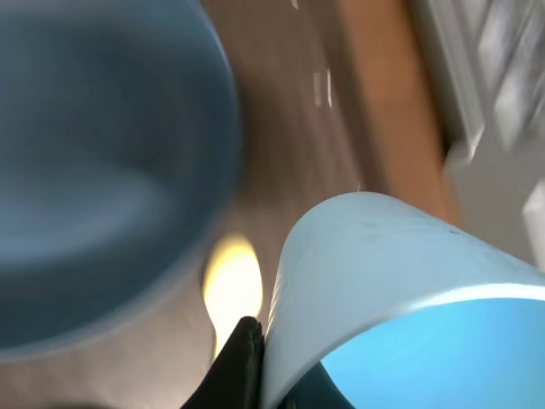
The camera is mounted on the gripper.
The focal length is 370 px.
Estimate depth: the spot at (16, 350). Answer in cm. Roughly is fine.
14 cm.
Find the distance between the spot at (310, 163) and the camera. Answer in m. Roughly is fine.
0.24 m.
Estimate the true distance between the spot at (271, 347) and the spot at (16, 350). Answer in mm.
118 mm.
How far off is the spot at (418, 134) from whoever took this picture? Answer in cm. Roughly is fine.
28 cm.
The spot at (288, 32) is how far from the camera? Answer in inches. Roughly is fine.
10 in.
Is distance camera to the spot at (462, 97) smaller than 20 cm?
No.
